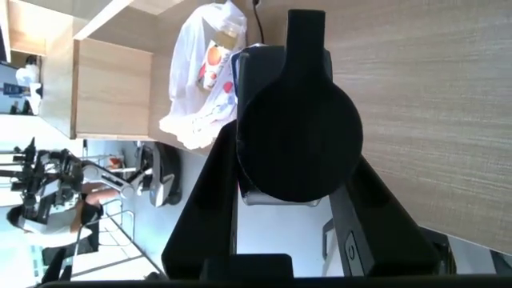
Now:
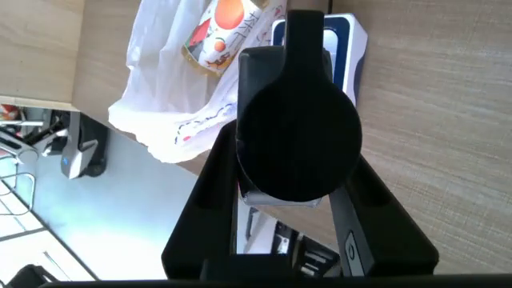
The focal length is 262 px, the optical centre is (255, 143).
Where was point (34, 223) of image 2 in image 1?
[134, 252]
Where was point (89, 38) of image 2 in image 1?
[154, 91]
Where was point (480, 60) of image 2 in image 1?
[331, 49]
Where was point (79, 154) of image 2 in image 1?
[161, 186]
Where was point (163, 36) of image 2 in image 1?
[186, 77]
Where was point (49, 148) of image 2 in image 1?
[141, 185]
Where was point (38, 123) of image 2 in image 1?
[133, 169]
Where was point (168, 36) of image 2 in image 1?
[188, 77]
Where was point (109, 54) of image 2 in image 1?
[165, 98]
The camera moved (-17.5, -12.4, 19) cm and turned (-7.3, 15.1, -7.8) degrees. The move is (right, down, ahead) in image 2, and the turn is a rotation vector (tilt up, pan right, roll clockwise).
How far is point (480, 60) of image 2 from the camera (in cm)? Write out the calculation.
Same point in image 1: (331, 49)
Lens distortion: small
With the camera's turn undone = (331, 49) rotated by (7.3, -15.1, 7.8) degrees = (276, 22)
Disparity in x = 276 - 480 = -204 px
Pixels from centre = 276 - 255 = 21 px
Depth = (focal length * move right - pixels from centre * move ahead) / disparity = (262 * (-17.5) - 21 * 19) / (-204) = (-4585 - 399) / (-204) = -4984 / (-204) = 24.4 cm
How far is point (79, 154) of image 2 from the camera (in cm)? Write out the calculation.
Same point in image 1: (161, 186)
Lens distortion: small
With the camera's turn undone = (161, 186) rotated by (7.3, -15.1, 7.8) degrees = (71, 136)
Disparity in y = 136 - 154 = -18 px
Pixels from centre = 136 - 143 = -7 px
Depth = (focal length * move down - pixels from centre * move ahead) / disparity = (262 * (-12.4) - (-7) * 19) / (-18) = (-3248.8 - (-133)) / (-18) = -3115.8 / (-18) = 173.1 cm
